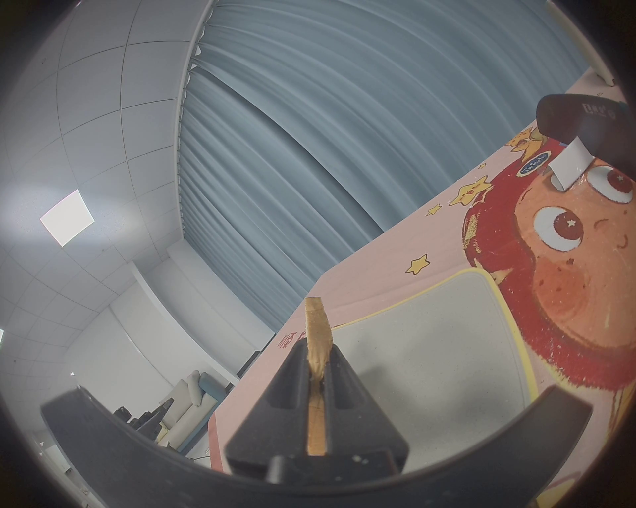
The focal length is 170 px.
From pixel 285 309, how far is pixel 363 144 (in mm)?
2073

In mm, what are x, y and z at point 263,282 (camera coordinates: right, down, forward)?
(-680, 366, 2106)

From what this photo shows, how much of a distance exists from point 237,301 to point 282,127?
314.4 centimetres

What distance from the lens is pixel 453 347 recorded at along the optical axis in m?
0.09

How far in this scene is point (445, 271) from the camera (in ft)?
0.50

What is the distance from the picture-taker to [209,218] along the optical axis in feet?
6.50

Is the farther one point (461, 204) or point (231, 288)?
point (231, 288)

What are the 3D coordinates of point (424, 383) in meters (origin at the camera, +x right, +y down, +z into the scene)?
(0.070, 0.085, 0.085)

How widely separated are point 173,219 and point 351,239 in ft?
10.21

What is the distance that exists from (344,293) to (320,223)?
89.1 centimetres

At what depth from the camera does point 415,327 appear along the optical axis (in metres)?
0.13

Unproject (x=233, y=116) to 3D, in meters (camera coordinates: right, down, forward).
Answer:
(-0.621, -1.016, 0.984)

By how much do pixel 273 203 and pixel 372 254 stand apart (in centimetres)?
109.5

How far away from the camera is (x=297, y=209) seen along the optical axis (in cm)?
120.4

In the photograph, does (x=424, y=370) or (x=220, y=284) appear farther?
(x=220, y=284)

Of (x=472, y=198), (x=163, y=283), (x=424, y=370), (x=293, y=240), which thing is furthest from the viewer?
(x=163, y=283)

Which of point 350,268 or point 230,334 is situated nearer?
point 350,268

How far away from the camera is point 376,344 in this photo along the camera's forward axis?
0.502ft

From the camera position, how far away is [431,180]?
705mm

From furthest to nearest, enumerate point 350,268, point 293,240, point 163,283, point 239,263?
point 163,283, point 239,263, point 293,240, point 350,268

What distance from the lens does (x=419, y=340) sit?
117 millimetres

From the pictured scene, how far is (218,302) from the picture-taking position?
2962 millimetres

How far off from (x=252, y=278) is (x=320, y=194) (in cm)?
164.0
